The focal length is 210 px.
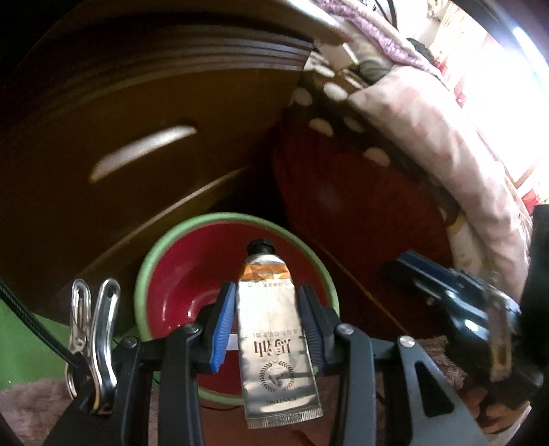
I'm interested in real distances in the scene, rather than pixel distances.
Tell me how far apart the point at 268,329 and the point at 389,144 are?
9.25 inches

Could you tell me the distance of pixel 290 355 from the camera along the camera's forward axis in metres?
0.083

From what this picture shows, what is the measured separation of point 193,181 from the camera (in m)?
0.227

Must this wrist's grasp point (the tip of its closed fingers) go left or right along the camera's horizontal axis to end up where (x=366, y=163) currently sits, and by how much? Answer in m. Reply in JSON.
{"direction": "right", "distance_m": 0.131}

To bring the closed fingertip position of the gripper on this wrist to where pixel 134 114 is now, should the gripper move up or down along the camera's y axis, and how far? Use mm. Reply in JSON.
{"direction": "up", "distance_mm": 115}

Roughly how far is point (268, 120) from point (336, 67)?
0.157 meters

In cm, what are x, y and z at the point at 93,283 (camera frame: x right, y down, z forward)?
(-20.8, 6.1, 18.0)

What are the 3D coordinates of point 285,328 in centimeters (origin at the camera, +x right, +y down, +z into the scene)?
(0.9, 4.7, 9.4)

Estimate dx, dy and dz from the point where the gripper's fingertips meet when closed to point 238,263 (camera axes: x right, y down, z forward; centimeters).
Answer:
(-4.5, 1.5, 19.6)

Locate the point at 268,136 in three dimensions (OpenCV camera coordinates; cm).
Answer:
(0.1, -14.0, 28.2)

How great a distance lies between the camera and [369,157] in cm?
23.6

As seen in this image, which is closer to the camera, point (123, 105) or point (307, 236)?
point (123, 105)

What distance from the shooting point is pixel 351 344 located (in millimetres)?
64

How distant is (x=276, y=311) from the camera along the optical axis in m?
0.101

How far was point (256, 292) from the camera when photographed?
0.109 m

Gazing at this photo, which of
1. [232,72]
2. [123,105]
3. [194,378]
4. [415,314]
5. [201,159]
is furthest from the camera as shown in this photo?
[415,314]

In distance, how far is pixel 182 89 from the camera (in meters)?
0.118

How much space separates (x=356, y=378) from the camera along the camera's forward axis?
0.160 feet

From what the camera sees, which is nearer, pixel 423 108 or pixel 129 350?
pixel 129 350

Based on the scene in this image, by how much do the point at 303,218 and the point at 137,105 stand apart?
1.030 ft

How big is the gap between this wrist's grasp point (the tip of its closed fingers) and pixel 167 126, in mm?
143

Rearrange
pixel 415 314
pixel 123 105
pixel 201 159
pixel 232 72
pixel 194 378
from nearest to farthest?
pixel 194 378 < pixel 123 105 < pixel 232 72 < pixel 201 159 < pixel 415 314

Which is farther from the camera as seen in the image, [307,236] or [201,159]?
[307,236]

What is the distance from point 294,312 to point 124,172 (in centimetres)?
16.0

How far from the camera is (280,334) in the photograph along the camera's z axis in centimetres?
9.2

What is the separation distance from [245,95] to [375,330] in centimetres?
48.0

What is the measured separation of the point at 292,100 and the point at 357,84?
110 millimetres
